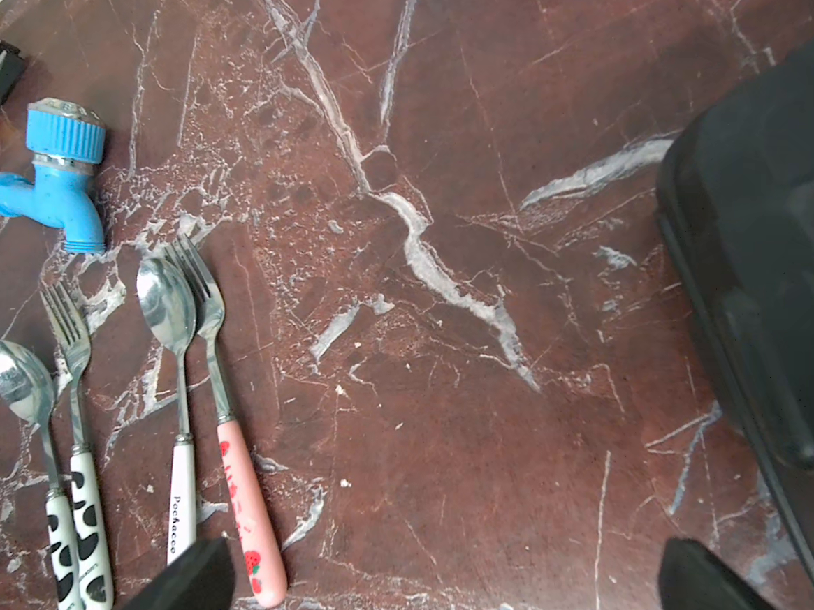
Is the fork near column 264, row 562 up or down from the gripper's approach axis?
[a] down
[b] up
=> [a] down
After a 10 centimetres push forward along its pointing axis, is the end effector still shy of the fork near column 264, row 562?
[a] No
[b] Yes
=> [a] No
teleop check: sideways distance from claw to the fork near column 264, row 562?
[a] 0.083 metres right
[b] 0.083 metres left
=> [b] 0.083 metres left
